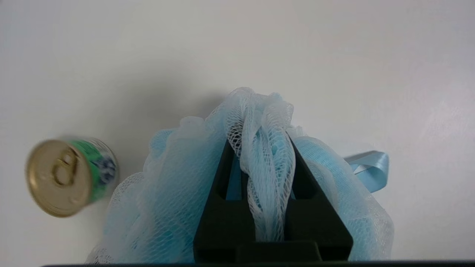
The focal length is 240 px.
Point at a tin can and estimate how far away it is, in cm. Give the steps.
Position in the image: (71, 176)
Edge pixels: (50, 139), (90, 203)
Size in the image = √((90 − 50)² + (203 − 139)²) = 75 px
Real size ≈ 6.4 cm
Distance = focal length × real size ÷ size in the image = 240 × 6.4 ÷ 75 = 20.5 cm
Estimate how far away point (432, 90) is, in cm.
16.0
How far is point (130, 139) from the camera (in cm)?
22.4
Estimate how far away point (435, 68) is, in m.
0.159
